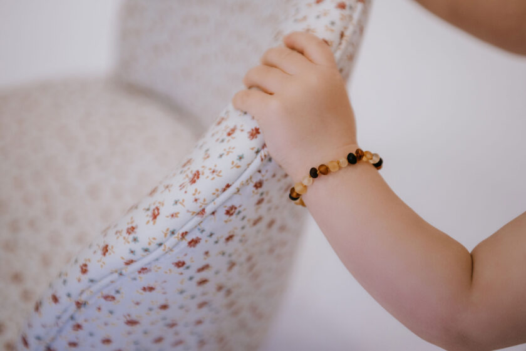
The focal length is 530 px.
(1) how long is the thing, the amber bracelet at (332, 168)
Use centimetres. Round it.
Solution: I'd put the amber bracelet at (332, 168) at 5 centimetres.
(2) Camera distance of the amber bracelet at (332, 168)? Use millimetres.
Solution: 263 millimetres from the camera.
